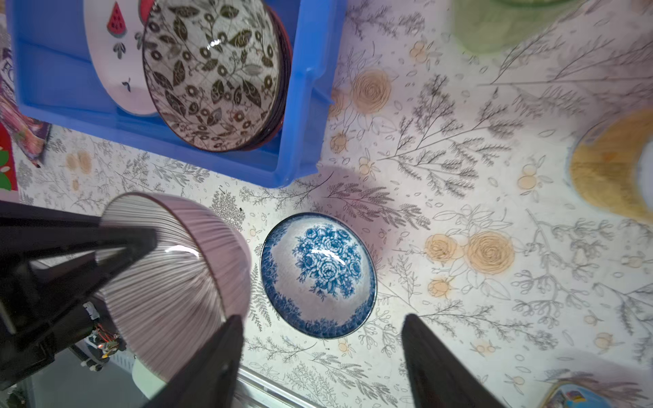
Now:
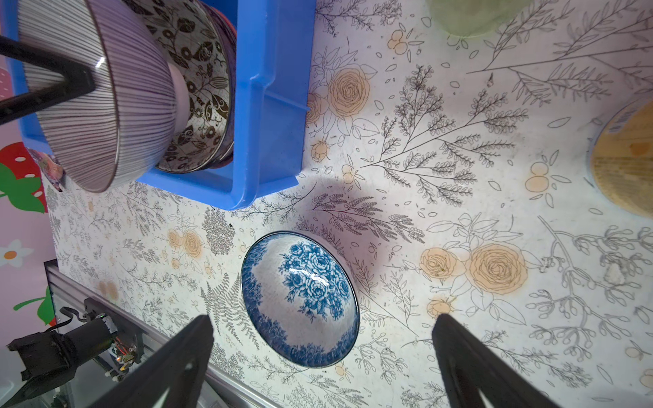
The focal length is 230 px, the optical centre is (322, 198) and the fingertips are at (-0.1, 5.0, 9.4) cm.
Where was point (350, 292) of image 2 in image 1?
[363, 271]
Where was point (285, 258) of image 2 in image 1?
[300, 241]
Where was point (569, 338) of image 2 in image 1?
[543, 310]
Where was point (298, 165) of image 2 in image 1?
[318, 154]
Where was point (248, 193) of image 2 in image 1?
[291, 173]
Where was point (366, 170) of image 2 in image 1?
[381, 163]
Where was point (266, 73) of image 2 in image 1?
[319, 67]
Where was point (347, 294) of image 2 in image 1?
[358, 274]
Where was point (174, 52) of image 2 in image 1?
[210, 35]
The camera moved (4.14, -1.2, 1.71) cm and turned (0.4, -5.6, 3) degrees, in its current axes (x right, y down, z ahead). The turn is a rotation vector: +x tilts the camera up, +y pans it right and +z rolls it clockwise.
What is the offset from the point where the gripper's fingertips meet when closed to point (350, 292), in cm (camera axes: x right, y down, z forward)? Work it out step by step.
Match in image 1: (363, 271)
Lens distortion: small
Without the rotation = (363, 271) rotated by (-0.4, 5.6, -3) degrees = (391, 272)
Shift in x = 391 - 350 = 41 px
Pixels from centre = 391 - 322 = 69 px
Depth = (focal length * move right - pixels from centre * move ahead) / shift = (230 * 4.14 - 69 * 1.71) / 41 = (952.2 - 117.99) / 41 = 834.21 / 41 = 20.3 cm
Right of the camera ~ 2.5 cm
Down from the camera ~ 7.8 cm
Offset = (right, down, depth) - fingertips = (2.5, 7.8, 20.3) - (-0.1, 5.0, 9.4) = (2.6, 2.8, 10.9) cm
Between the fingers? no
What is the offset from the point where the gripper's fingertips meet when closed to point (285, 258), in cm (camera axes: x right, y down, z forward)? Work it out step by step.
Match in image 1: (300, 241)
Lens distortion: small
Without the rotation = (300, 241) rotated by (-0.4, 5.6, -3) degrees = (325, 243)
Shift in x = 325 - 285 = 40 px
Pixels from centre = 325 - 322 = 3 px
Depth = (focal length * move right - pixels from centre * move ahead) / shift = (230 * 4.14 - 3 * 1.71) / 40 = (952.2 - 5.13) / 40 = 947.07 / 40 = 23.7 cm
Right of the camera ~ -3.8 cm
Down from the camera ~ 5.8 cm
Offset = (right, down, depth) - fingertips = (-3.8, 5.8, 23.7) - (-0.1, 5.0, 9.4) = (-3.7, 0.8, 14.3) cm
Between the fingers? no
